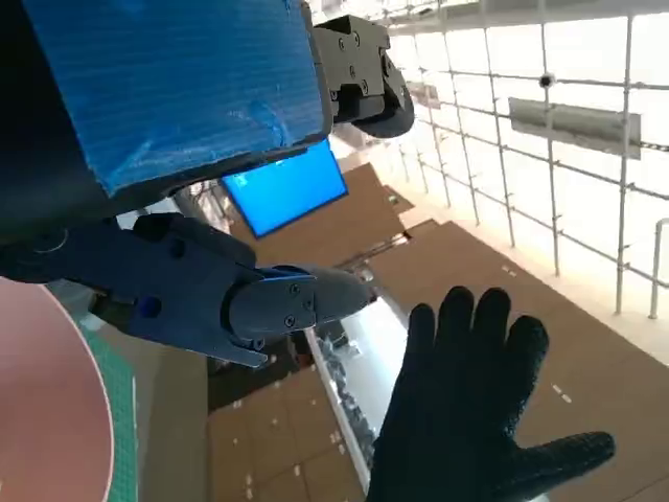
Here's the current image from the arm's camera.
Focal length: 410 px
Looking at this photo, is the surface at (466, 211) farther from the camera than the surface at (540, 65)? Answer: Yes.
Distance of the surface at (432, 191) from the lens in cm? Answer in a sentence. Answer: The camera is 522 cm from the surface at (432, 191).
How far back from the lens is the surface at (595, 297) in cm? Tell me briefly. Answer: Estimated at 310 cm.
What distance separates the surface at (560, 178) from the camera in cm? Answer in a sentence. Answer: It's roughly 331 cm from the lens.
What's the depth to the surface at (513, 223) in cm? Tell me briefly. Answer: 404 cm from the camera.
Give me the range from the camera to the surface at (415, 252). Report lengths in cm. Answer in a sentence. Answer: I'd say 376 cm.
